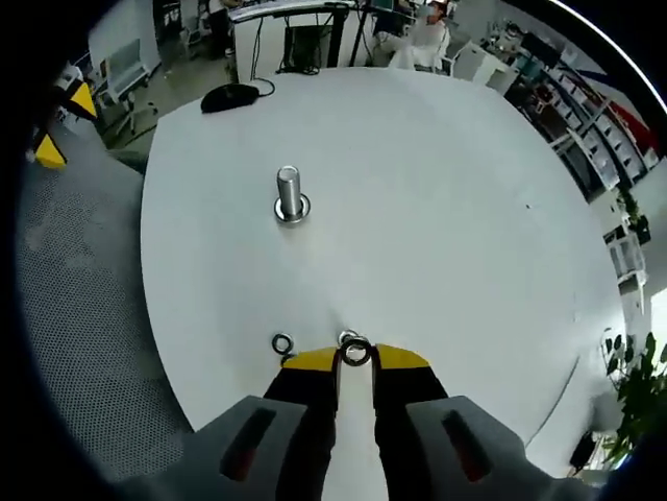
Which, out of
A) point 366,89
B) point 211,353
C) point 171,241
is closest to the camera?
point 211,353

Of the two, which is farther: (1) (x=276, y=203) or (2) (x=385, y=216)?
(2) (x=385, y=216)

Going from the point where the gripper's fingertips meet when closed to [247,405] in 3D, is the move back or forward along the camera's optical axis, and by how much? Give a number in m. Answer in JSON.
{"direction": "back", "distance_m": 0.074}

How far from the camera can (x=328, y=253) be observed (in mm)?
217

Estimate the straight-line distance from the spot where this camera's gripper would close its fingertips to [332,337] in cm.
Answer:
6.9

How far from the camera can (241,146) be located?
10.02 inches

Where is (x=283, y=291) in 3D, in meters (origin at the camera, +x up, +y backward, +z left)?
(-0.038, -0.196, 0.059)

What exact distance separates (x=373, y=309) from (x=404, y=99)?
41.2cm

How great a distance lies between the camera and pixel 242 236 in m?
0.209

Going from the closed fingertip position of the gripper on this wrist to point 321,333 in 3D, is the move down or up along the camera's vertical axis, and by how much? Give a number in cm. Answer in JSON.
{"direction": "down", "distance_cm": 1.9}

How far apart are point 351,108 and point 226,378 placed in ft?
1.360

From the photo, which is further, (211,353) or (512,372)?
(512,372)

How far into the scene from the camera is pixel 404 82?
1.341 feet

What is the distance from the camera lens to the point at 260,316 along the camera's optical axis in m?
0.183

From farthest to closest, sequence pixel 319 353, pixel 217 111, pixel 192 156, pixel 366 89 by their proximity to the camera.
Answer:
1. pixel 366 89
2. pixel 217 111
3. pixel 192 156
4. pixel 319 353

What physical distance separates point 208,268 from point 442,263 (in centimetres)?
25.1

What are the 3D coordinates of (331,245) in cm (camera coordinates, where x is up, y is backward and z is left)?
(0.5, -22.0, 1.6)

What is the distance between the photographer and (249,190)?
0.754 ft

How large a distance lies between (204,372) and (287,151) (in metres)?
0.272

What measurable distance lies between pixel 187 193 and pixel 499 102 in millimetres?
977

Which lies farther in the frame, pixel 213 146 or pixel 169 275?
pixel 213 146

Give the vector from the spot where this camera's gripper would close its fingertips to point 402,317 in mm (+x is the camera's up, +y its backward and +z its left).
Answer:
(-10, -76, -42)

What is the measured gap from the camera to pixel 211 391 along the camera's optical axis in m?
0.146

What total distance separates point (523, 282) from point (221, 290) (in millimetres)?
385

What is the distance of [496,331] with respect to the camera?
0.696 ft

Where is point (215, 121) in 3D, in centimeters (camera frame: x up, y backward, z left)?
(21.5, -27.1, 22.2)

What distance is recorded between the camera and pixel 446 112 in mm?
381
